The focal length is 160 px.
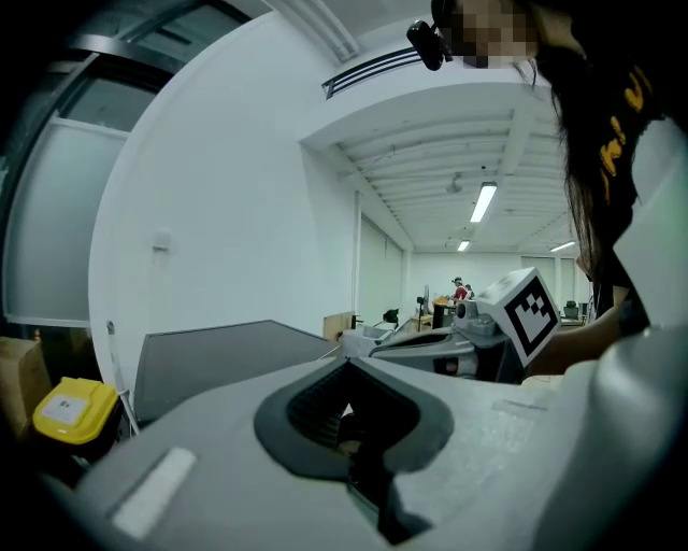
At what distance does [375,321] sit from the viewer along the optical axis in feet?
11.07

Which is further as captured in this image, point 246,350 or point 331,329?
point 331,329

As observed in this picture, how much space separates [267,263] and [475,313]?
3.888ft

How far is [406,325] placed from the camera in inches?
192.06

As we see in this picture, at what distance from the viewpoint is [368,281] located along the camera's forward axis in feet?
9.63

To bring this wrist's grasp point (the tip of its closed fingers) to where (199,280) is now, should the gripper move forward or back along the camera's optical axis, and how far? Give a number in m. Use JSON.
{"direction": "forward", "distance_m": 0.597}

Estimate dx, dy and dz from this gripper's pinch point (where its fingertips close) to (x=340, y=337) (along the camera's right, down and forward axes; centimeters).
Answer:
(-8.0, 65.2, 173.6)

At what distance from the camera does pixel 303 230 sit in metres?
1.37

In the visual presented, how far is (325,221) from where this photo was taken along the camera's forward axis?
162.4 centimetres

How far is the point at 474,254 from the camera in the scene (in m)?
4.54

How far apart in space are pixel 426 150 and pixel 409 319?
4568mm

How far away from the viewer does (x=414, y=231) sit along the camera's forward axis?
4203mm

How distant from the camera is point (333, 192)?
1.72 metres

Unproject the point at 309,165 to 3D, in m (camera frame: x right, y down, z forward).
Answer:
(-0.358, -1.085, 1.354)

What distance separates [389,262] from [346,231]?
7.604 ft

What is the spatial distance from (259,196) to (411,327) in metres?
5.01

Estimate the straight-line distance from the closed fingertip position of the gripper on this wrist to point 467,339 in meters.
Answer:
0.11

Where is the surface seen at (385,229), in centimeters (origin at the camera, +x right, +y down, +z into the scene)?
(90.8, -111.6, 361.8)

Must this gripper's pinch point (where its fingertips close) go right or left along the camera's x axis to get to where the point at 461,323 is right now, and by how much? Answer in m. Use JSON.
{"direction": "right", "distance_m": 0.120}

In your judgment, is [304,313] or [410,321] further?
[410,321]

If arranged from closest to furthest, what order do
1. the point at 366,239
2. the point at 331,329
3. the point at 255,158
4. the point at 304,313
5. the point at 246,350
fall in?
the point at 246,350
the point at 255,158
the point at 304,313
the point at 331,329
the point at 366,239

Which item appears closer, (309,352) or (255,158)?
(309,352)

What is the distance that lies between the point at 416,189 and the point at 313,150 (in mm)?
1718

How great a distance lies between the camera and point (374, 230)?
10.356 feet

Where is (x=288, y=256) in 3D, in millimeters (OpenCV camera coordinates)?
(-463, -170, 1253)

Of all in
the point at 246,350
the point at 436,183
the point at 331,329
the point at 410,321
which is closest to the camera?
the point at 246,350

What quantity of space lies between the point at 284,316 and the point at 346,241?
3.923 ft
